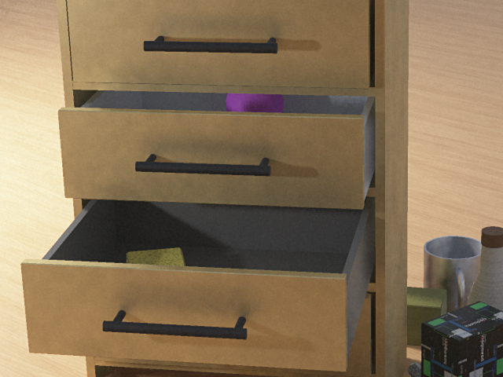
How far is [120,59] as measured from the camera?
5.077 ft

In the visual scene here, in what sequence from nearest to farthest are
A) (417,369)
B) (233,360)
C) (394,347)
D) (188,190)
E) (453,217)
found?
(233,360)
(188,190)
(394,347)
(417,369)
(453,217)

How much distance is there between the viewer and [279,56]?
1.512 meters

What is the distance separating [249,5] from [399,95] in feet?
0.899

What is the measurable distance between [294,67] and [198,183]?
16.0 cm

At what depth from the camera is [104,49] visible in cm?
154.7

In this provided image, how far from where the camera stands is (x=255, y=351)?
4.615 feet

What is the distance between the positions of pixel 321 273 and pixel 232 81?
268 mm

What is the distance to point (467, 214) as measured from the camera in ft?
7.976

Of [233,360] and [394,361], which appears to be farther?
[394,361]

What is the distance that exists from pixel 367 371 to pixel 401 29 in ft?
1.321

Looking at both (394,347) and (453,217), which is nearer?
(394,347)

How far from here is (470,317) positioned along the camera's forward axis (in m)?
1.684

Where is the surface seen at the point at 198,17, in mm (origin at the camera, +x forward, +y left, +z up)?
(1514, 56, 182)

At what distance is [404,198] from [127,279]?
1.699 feet

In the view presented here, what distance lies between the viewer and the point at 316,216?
166.2 centimetres

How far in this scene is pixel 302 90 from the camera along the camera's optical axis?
1533 millimetres

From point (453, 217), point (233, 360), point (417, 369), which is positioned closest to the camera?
point (233, 360)

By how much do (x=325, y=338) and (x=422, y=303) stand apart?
59.4cm

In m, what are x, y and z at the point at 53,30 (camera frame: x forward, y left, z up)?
(3.774, 0.526, 0.420)

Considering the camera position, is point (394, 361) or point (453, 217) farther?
point (453, 217)

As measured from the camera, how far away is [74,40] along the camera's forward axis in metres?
1.550

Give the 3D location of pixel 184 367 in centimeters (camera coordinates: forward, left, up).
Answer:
(168.0, 7.9, -21.2)
